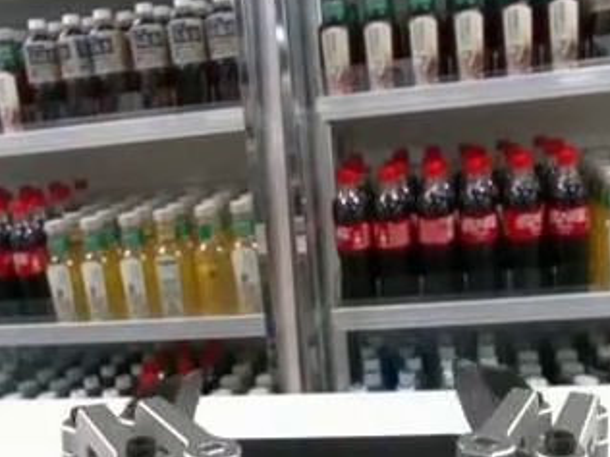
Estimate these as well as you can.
Query: Depth to the point at (435, 263), please.
1. 107.0 centimetres
2. 151.1 centimetres
Result: 1.
Query: Depth check: is the point at (33, 396) in front of the point at (80, 176) from the camera's point of view?
1. No
2. Yes
Result: 2.
Query: Range to the point at (340, 4)?
1. 49.5 centimetres
2. 105.4 centimetres
Result: 2.
Query: Depth comparison between the point at (273, 332) and the point at (118, 288): which is farther?
1. the point at (273, 332)
2. the point at (118, 288)
Result: 2.
